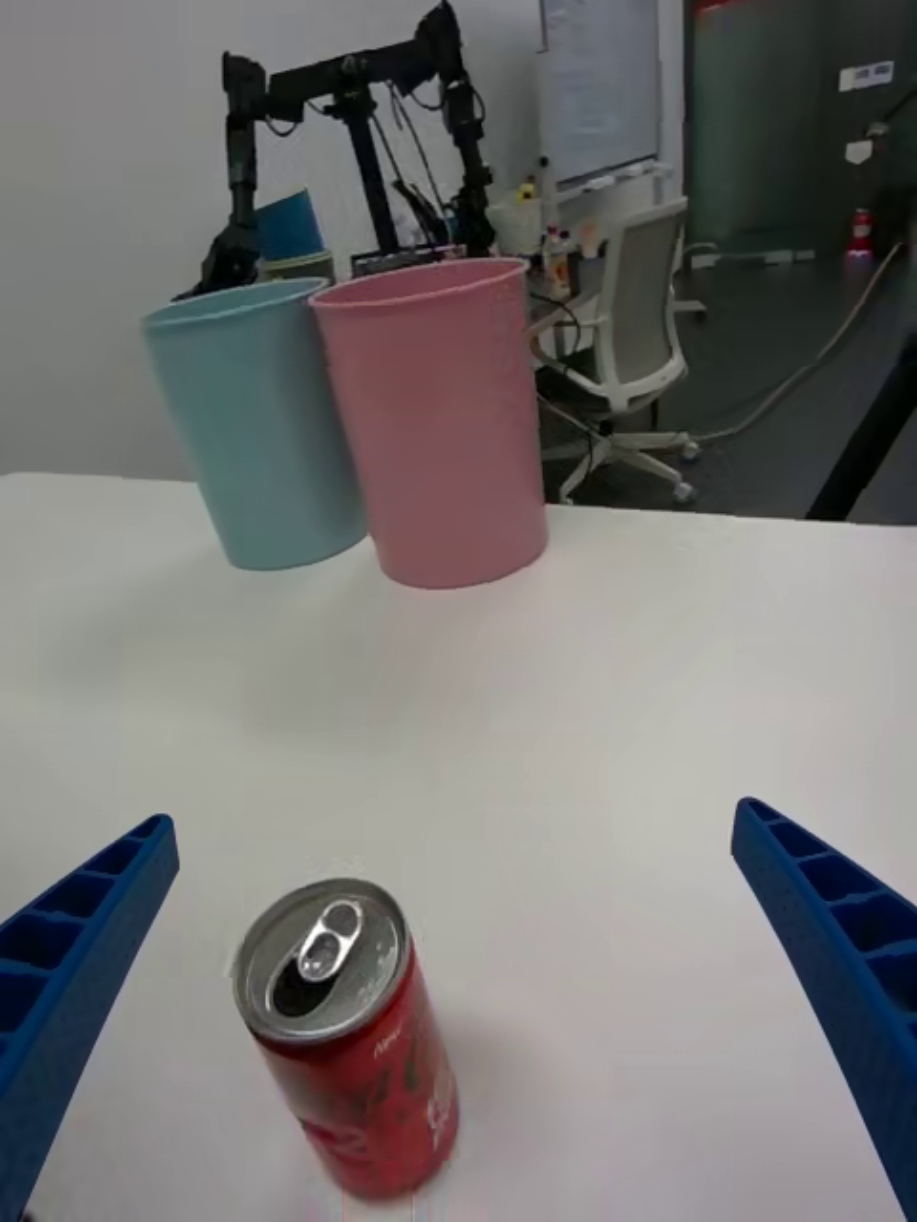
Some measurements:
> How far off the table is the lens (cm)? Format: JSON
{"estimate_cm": 29.4}
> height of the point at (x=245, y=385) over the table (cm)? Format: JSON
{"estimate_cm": 16.4}
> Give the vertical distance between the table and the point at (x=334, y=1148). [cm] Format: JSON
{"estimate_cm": 4.2}
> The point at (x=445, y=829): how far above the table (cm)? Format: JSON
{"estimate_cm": 0.0}
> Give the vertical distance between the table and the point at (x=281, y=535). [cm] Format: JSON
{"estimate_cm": 3.1}
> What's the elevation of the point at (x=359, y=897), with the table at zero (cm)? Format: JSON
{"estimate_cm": 10.5}
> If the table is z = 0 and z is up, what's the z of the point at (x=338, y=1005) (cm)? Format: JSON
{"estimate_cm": 10.3}
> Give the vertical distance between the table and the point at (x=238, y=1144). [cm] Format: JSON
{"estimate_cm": 0.0}
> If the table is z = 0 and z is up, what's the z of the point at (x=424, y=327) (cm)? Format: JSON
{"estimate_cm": 19.9}
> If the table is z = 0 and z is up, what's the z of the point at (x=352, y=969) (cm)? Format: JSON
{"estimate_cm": 10.3}
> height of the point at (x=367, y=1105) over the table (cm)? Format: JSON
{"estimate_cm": 6.8}
